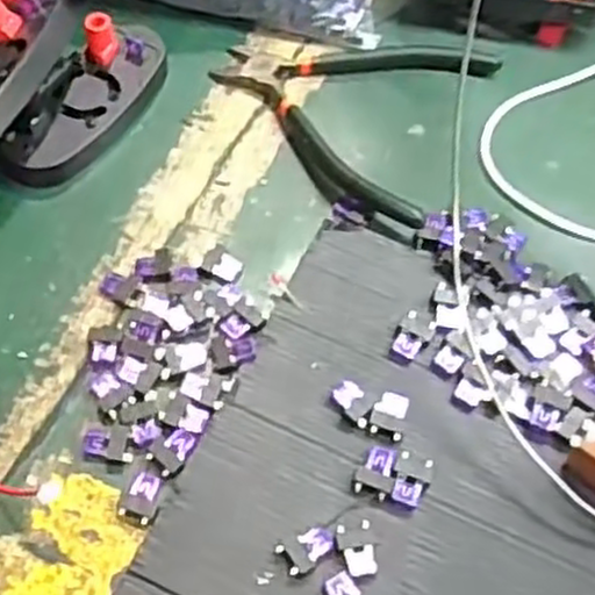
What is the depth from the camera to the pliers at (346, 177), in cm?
47.2
